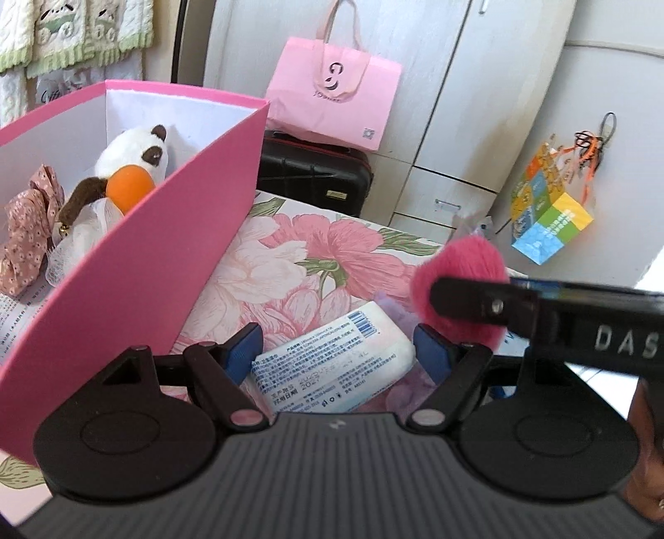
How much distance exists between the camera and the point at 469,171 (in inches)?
36.61

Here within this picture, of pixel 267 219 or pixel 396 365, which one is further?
pixel 267 219

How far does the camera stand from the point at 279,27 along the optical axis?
67.4cm

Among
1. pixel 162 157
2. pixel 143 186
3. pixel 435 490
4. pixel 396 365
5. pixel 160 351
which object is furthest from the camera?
pixel 162 157

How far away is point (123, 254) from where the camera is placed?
3.81 inches

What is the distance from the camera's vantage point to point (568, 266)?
0.571 metres

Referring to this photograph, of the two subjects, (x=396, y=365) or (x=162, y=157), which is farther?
(x=162, y=157)

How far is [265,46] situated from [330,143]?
14.08 inches

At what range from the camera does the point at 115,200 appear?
180 millimetres

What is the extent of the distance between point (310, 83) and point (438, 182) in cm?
52.4

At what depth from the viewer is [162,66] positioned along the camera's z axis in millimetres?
813

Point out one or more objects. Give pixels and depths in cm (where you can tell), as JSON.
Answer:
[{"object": "white tissue pack", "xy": [332, 361], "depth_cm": 13.1}, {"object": "flowered bedspread", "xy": [291, 249], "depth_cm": 27.1}, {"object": "flowered fabric bow", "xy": [29, 232]}, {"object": "orange ball", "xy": [130, 185], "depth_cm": 18.7}, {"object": "panda toy", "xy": [133, 154], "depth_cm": 20.8}]

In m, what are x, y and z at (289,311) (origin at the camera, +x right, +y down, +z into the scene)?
(-0.033, 0.040, 0.221)

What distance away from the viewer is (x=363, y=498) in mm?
38

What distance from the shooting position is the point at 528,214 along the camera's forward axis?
62.7 cm

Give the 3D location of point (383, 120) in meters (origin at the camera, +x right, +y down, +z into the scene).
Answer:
(0.120, -0.335, 0.708)

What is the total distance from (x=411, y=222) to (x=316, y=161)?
1.570 ft

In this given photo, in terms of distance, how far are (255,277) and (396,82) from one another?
670 millimetres
